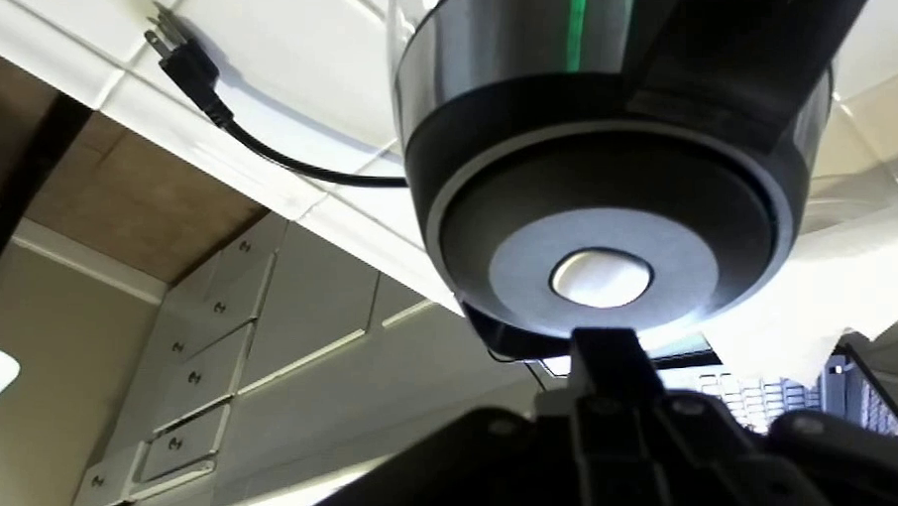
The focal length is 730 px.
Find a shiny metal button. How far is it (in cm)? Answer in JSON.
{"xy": [600, 279], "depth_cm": 20.5}
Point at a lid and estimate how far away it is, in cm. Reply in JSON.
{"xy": [608, 220], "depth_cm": 18.3}
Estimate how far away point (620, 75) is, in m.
0.167
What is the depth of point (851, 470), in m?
0.110
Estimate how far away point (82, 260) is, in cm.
238.2
